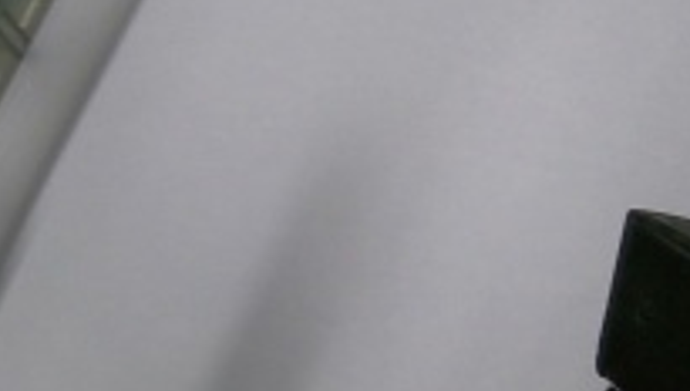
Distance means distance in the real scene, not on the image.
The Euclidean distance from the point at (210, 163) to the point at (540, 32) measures 9 cm.
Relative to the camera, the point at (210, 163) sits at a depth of 18 cm.
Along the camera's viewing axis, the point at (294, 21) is 19 cm out.
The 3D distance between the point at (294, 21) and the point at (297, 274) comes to 6 cm.
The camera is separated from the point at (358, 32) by 19 cm.
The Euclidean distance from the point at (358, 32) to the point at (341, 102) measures 2 cm.
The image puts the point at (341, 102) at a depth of 19 cm.
